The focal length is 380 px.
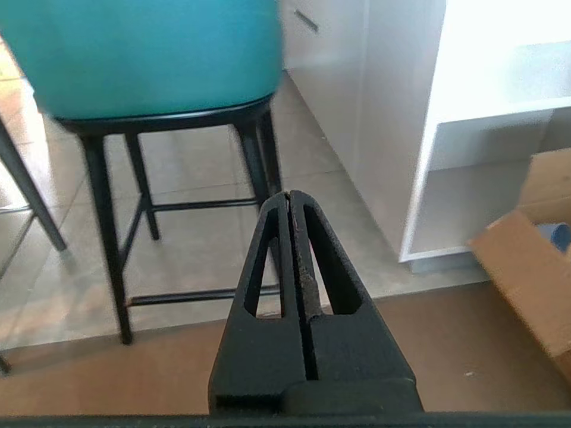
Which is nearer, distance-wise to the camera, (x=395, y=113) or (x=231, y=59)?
(x=231, y=59)

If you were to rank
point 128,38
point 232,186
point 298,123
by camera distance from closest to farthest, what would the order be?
point 128,38
point 232,186
point 298,123

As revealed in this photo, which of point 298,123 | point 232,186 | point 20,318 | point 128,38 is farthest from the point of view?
point 298,123

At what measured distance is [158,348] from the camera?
82.5 centimetres

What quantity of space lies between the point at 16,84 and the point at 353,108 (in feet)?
7.806

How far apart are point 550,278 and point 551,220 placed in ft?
0.667

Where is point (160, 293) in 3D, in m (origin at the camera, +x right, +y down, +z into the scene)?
(-0.323, 0.204, 0.951)

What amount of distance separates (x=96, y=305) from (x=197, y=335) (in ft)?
0.955

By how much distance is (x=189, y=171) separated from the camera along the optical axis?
4.642ft

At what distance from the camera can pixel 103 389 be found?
2.464ft

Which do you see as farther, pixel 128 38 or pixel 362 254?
pixel 362 254

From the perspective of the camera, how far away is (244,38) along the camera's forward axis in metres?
0.464

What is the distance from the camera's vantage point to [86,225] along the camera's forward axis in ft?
3.857

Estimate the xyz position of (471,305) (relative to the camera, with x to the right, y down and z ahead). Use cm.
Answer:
(42.8, 21.1, 90.1)

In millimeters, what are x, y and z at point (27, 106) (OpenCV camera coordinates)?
(-1471, -617, 2037)

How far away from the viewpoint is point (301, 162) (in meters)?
1.411

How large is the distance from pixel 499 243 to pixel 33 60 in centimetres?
86.3

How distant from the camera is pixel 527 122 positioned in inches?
41.94

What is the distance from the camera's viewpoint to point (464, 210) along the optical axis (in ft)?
3.139

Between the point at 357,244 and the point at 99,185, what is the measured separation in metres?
0.693

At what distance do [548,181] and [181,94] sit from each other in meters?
0.723

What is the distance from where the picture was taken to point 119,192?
4.352 feet
